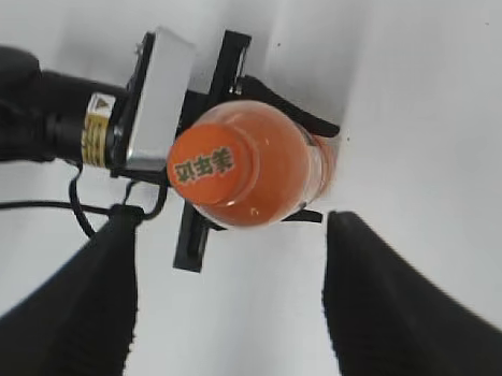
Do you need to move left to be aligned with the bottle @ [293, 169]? nope
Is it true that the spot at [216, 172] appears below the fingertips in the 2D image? nope
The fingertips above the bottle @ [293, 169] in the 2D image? nope
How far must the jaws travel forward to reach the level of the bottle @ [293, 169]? 97 mm
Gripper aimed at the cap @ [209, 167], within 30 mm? yep
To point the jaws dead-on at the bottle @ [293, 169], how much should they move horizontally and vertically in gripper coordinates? right by 27 mm and down by 27 mm
